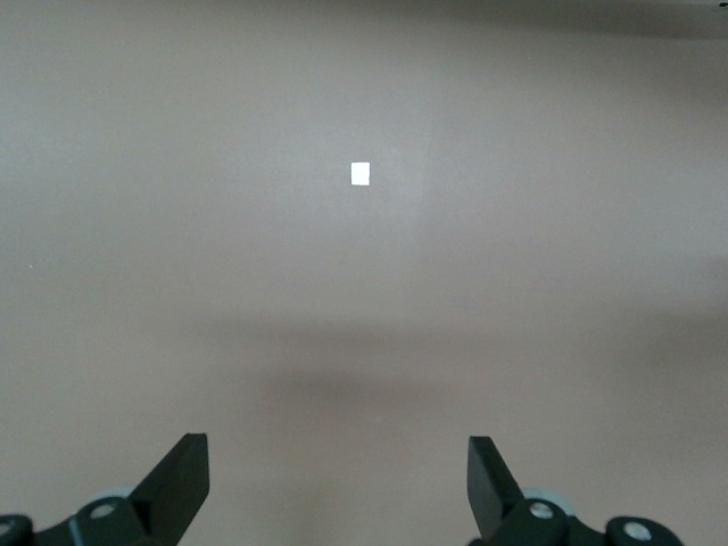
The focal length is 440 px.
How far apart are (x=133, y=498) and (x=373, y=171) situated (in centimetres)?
53.6

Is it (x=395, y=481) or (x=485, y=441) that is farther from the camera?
(x=395, y=481)

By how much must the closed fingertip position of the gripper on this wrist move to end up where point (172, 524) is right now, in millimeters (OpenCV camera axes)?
(-45, 8, -40)

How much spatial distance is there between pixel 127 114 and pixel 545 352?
2.189 ft

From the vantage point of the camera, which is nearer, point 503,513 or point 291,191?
point 503,513

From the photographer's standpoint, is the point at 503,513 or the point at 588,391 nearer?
the point at 503,513

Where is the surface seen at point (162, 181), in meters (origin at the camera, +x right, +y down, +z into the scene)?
(-0.283, -0.133, 0.604)

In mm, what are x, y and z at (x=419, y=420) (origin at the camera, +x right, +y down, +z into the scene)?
(75, 206, 636)

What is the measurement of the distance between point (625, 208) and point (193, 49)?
62.7 centimetres

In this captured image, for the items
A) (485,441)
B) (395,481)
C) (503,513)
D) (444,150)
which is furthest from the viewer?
(395,481)

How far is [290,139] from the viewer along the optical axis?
1.963 ft

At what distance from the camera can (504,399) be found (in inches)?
24.94

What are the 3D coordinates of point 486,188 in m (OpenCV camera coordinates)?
(0.163, -0.123, 0.605)

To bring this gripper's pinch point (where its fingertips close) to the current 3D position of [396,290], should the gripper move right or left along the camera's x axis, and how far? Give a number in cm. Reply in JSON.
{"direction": "right", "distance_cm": 5.1}

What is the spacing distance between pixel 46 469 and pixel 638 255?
909 millimetres

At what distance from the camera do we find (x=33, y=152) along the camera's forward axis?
0.600 meters

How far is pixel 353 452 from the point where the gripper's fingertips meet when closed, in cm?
51.4

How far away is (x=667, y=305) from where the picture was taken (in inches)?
24.42

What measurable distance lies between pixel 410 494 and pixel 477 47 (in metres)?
0.637

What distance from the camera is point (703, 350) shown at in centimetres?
62.7

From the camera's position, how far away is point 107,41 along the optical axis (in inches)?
23.04

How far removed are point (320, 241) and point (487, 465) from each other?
506 mm

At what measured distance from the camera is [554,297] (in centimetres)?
61.9

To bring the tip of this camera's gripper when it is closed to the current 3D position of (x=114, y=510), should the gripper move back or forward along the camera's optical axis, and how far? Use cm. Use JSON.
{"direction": "back", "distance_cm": 6.0}

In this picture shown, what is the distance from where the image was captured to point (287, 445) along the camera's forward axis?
64.0cm

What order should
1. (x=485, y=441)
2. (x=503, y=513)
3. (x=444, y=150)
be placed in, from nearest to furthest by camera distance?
(x=503, y=513) < (x=485, y=441) < (x=444, y=150)

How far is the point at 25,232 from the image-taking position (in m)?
0.610
